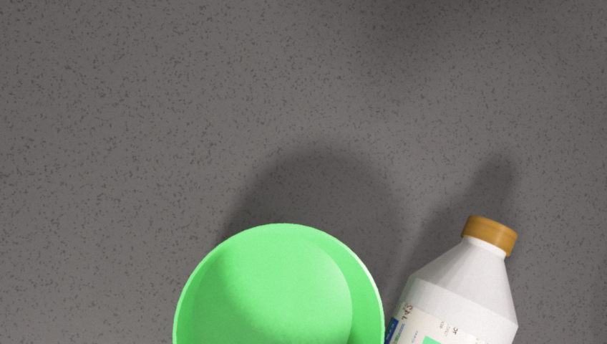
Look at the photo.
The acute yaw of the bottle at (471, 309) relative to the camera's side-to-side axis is 64 deg.
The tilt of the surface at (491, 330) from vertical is 81 deg.
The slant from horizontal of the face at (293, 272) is 0 deg.
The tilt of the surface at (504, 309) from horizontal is 36 deg.
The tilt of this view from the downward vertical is 10 deg.
